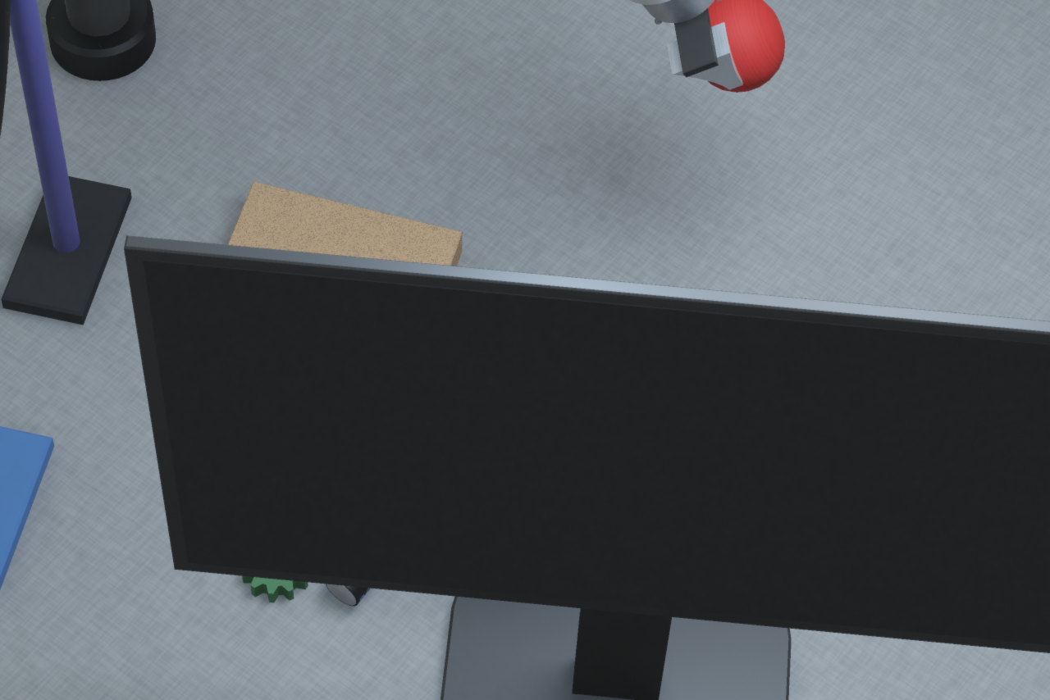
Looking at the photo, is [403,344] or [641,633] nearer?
[403,344]

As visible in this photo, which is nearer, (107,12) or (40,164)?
(40,164)

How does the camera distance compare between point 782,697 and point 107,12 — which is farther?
point 107,12

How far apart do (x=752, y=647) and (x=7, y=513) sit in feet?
1.61

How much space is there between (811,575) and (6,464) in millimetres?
567

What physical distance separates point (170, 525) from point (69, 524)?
244mm

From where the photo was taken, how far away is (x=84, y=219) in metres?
1.95

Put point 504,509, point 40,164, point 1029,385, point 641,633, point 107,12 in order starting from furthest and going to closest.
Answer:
point 107,12 > point 40,164 > point 641,633 > point 504,509 > point 1029,385

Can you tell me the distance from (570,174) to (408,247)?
0.14 metres

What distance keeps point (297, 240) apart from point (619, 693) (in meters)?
0.40

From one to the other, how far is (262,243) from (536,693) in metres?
0.38

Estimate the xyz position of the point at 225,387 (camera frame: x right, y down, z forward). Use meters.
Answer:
(-0.158, 0.020, 1.477)

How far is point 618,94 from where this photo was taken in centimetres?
204.3

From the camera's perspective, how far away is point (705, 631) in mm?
1795

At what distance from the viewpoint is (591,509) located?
61.01 inches

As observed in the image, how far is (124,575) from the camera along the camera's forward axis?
1.81m

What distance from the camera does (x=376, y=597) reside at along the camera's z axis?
5.945 ft

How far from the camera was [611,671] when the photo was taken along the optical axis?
1737 millimetres

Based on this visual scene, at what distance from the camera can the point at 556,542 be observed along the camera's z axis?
1584 millimetres

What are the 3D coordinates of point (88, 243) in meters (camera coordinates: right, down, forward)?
(-0.304, -0.074, 1.939)

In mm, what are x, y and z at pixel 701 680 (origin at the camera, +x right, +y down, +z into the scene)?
(113, 211, 1776)

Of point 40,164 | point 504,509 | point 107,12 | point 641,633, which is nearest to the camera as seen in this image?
point 504,509

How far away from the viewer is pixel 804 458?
1.48 m
